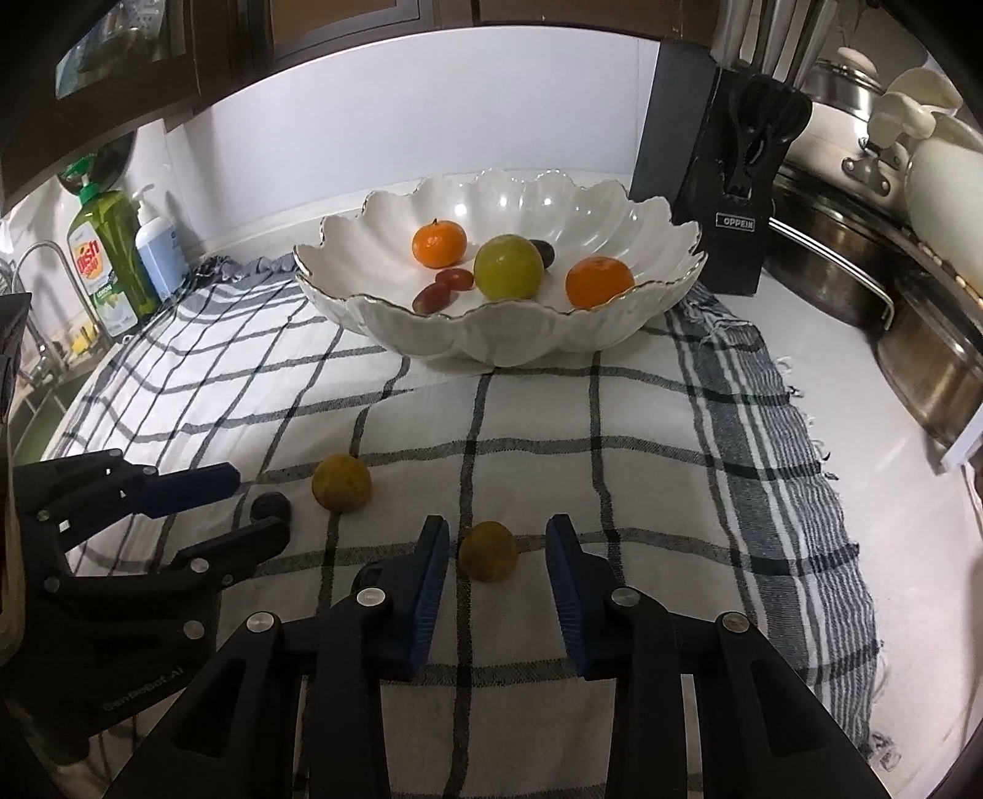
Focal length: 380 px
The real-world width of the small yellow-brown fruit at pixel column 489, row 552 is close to 2 centimeters.
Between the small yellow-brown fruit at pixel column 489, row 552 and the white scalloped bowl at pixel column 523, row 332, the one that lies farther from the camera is the white scalloped bowl.
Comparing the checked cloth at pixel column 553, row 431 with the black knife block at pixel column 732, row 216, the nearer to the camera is the checked cloth.
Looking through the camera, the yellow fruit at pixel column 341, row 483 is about 15 centimeters away.
